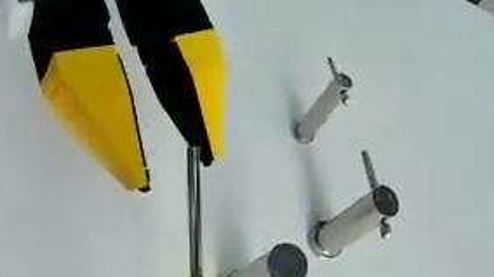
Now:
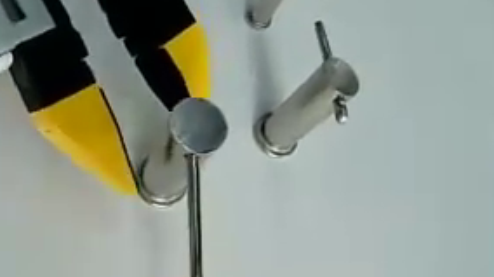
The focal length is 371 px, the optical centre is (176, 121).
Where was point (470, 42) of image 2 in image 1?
[482, 111]
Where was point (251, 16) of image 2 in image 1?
[296, 131]
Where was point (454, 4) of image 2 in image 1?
[466, 74]
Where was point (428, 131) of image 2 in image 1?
[449, 211]
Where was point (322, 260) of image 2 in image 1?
out of view
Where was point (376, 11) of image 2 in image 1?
[399, 103]
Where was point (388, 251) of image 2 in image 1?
out of view
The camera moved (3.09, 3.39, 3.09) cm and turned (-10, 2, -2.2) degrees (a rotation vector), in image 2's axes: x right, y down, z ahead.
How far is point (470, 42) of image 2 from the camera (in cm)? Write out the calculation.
Same point in image 1: (482, 111)
Lens distortion: too large to triangulate
Depth ≈ 33.0 cm
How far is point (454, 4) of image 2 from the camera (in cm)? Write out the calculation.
Same point in image 1: (466, 74)
Lens distortion: too large to triangulate
Depth ≈ 36.2 cm
